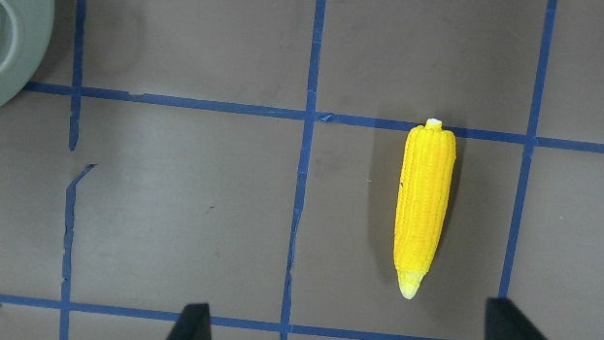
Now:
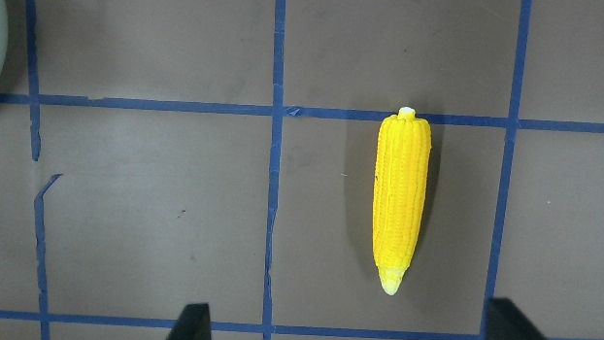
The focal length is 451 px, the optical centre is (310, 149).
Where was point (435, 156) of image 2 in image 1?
[456, 168]
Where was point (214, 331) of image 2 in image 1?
[232, 329]
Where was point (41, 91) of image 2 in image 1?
[83, 84]
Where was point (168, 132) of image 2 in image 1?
[203, 130]
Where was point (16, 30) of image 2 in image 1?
[64, 24]
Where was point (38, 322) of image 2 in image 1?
[58, 310]
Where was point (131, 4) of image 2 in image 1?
[178, 6]
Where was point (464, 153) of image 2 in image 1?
[484, 166]
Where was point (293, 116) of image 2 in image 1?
[324, 121]
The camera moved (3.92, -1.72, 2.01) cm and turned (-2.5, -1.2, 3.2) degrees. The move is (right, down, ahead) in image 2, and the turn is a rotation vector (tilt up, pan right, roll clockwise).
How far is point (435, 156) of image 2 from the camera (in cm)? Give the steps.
In image 1: (456, 168)
Lens distortion: small
With the camera's turn undone = (456, 168) rotated by (2.5, 1.2, -3.2) degrees = (467, 140)
Parallax in x = 467 - 435 = 32 px
Pixels from centre = 467 - 310 = 157 px
Depth = (focal length * move right - pixels from centre * move ahead) / parallax = (451 * 3.92 - 157 * 2.01) / 32 = (1767.92 - 315.57) / 32 = 1452.35 / 32 = 45.4 cm
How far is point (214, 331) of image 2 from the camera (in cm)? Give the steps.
In image 1: (232, 329)
Lens distortion: small
With the camera's turn undone = (232, 329) rotated by (2.5, 1.2, -3.2) degrees = (252, 310)
Parallax in x = 252 - 214 = 38 px
Pixels from centre = 252 - 310 = -58 px
Depth = (focal length * move right - pixels from centre * move ahead) / parallax = (451 * 3.92 - (-58) * 2.01) / 38 = (1767.92 - (-116.58)) / 38 = 1884.5 / 38 = 49.6 cm
